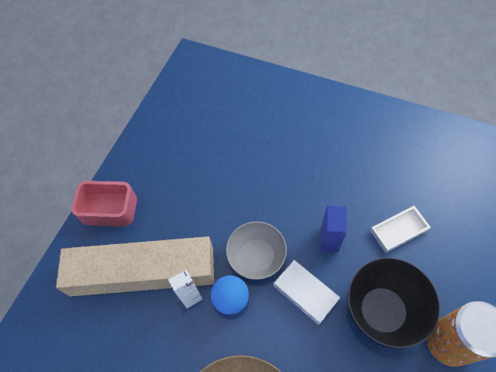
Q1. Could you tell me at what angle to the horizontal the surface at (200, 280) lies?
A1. 90°

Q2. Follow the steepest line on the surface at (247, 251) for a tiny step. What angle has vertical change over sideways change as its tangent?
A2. 0°

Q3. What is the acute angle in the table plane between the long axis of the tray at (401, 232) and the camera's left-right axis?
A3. 27°

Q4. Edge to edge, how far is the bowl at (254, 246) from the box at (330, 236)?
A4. 6 cm

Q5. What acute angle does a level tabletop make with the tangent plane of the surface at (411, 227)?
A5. 0°

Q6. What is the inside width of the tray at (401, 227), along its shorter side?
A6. 4 cm

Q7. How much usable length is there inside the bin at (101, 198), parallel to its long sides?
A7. 8 cm

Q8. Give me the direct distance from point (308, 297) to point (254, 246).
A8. 12 cm

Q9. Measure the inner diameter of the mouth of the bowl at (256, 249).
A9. 9 cm

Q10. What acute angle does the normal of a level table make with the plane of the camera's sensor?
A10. 62°

